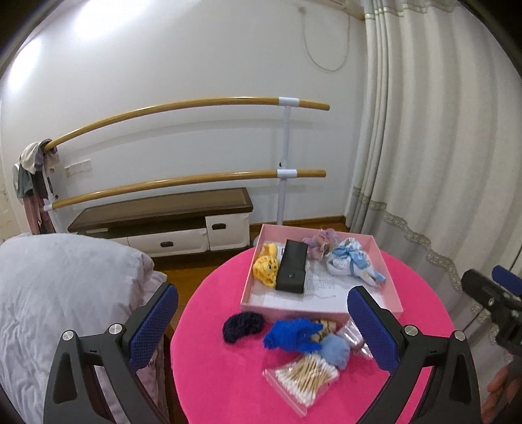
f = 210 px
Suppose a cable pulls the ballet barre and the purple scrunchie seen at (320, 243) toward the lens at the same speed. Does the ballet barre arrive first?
No
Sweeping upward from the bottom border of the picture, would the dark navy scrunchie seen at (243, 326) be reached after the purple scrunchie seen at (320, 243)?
No
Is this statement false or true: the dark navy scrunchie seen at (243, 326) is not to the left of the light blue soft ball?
False
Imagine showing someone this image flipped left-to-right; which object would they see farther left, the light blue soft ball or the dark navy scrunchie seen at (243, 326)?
The light blue soft ball
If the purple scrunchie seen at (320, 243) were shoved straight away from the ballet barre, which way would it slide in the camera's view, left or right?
Right
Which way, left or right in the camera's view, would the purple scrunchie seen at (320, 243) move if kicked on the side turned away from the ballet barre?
Left
